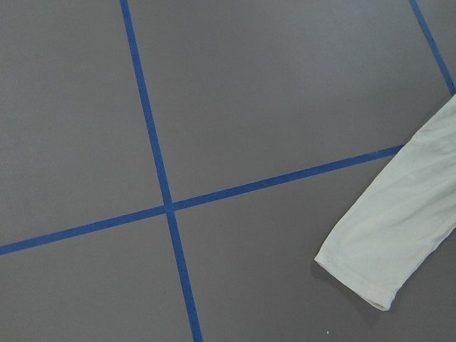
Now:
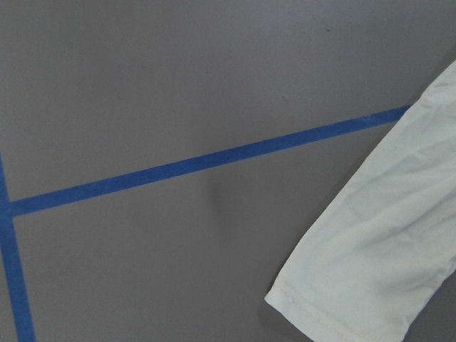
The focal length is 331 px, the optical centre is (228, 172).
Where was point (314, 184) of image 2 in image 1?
[342, 194]
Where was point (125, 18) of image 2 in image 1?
[229, 100]
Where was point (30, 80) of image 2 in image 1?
[180, 137]
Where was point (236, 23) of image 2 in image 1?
[292, 99]
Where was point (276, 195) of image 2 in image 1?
[319, 200]
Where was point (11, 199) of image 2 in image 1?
[173, 201]
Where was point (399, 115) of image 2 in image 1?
[397, 151]
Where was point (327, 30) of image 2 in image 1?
[348, 100]
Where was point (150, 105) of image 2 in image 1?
[244, 149]
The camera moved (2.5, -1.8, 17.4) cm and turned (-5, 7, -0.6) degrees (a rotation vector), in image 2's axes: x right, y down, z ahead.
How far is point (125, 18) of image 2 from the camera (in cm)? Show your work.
Same point in image 1: (229, 100)
Lens distortion: small
With the camera's turn undone = (229, 100) rotated by (5, -7, 0.6) degrees = (189, 68)
Parallax in x = 189 - 125 = 64 px
Pixels from centre = 189 - 228 = -39 px
Depth = (focal length * move right - pixels from centre * move ahead) / parallax = (331 * 2.5 - (-39) * 17.4) / 64 = (827.5 - (-678.6)) / 64 = 1506.1 / 64 = 23.5 cm
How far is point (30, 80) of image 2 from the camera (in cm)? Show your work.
Same point in image 1: (180, 137)
Lens distortion: small
With the camera's turn undone = (180, 137) rotated by (5, -7, 0.6) degrees = (137, 105)
Parallax in x = 137 - 30 = 107 px
Pixels from centre = 137 - 228 = -91 px
Depth = (focal length * move right - pixels from centre * move ahead) / parallax = (331 * 2.5 - (-91) * 17.4) / 107 = (827.5 - (-1583.4)) / 107 = 2410.9 / 107 = 22.5 cm
